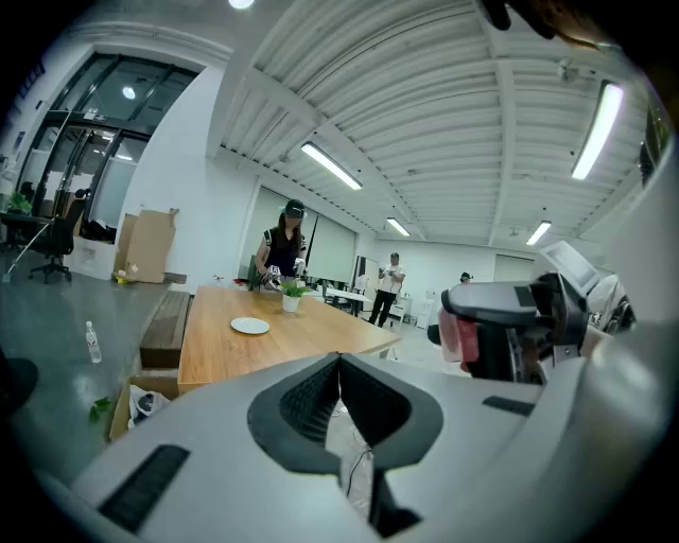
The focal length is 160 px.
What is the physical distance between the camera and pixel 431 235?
14.732ft

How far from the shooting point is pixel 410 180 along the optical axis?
2516 mm

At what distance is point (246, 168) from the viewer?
267.6 cm

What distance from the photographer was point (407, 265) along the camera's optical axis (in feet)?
16.203

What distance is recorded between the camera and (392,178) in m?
2.594

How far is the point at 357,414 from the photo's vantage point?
0.266ft

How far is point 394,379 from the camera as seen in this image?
0.070 metres

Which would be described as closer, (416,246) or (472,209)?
(472,209)

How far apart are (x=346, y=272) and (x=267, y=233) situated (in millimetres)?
4179

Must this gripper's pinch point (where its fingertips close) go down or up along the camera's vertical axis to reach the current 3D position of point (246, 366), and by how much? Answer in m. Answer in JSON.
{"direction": "down", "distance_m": 0.197}

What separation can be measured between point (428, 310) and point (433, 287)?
26.96 inches

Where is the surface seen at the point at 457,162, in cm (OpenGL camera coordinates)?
(171.3, 159.0, -172.4)

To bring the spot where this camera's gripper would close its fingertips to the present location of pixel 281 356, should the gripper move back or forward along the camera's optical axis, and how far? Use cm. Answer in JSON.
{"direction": "forward", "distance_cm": 34.3}

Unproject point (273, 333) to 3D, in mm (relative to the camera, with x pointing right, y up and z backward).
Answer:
(-265, -246, -596)

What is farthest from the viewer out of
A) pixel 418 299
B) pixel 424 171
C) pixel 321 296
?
pixel 418 299

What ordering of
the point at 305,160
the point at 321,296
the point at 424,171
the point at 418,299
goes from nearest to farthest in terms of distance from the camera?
the point at 424,171 → the point at 305,160 → the point at 321,296 → the point at 418,299

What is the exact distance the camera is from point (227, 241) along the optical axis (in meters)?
2.738

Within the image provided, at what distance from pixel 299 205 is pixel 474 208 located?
3.446m

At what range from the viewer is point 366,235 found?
213.06 inches

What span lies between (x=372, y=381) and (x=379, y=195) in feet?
12.277

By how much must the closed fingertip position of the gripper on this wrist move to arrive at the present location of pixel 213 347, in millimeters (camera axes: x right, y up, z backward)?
(-381, -170, -270)

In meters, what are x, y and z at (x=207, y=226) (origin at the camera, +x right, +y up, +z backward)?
(-2.448, 0.863, -2.429)

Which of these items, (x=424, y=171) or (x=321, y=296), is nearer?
(x=424, y=171)

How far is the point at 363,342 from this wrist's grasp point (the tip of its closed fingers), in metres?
0.701

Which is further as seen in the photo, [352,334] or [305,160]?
[305,160]

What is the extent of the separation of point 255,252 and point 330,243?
88.35 inches

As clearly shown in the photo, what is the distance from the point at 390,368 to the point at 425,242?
17.966ft
